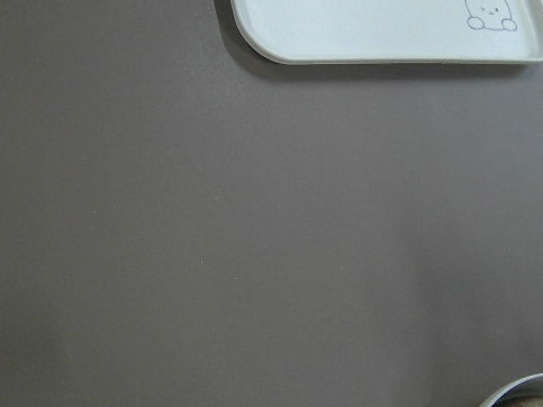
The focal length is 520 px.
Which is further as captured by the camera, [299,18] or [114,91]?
[299,18]

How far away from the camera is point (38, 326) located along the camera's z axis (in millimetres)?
252

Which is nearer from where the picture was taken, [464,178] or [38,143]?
[38,143]

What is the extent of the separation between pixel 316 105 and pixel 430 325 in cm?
16.7

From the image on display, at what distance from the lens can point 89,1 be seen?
30.9 cm

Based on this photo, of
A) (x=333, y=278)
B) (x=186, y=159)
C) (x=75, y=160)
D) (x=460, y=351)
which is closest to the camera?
(x=75, y=160)

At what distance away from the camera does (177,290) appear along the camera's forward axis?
0.285 m

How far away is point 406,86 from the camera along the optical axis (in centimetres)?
39.9

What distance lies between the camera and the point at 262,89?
344 millimetres

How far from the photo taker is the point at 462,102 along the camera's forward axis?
0.420 meters

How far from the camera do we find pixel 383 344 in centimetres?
33.2

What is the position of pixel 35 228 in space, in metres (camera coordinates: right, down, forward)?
(-0.120, 0.013, 0.263)

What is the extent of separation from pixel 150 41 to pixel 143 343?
0.585 feet

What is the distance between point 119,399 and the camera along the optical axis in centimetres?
25.8

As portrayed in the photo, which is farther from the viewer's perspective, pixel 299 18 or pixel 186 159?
pixel 299 18

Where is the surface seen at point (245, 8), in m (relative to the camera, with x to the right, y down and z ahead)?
(-0.017, -0.129, 0.351)

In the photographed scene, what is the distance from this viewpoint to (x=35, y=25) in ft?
0.956

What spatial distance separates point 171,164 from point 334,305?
0.430ft

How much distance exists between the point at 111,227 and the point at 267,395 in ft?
0.416

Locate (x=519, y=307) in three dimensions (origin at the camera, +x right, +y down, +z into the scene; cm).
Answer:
(18.4, 7.7, 38.8)

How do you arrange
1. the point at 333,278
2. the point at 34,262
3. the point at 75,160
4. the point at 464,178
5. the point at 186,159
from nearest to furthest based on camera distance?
the point at 34,262
the point at 75,160
the point at 186,159
the point at 333,278
the point at 464,178

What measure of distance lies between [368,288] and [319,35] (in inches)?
7.05

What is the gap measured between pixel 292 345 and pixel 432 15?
29.1 cm
